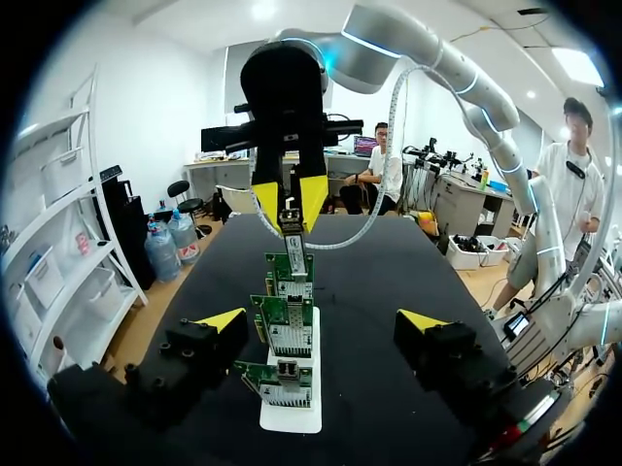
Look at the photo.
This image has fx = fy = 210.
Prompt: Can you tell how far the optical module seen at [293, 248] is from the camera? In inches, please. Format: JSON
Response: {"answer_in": 5.9}

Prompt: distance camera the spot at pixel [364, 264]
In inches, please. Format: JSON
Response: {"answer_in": 19.3}

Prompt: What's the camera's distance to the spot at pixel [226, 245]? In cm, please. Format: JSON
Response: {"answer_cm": 53.7}

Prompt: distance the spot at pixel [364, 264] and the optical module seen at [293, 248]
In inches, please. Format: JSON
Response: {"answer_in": 14.5}

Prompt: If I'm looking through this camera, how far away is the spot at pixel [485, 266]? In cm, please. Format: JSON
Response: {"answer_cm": 160.7}

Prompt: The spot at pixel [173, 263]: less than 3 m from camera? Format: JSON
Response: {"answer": true}

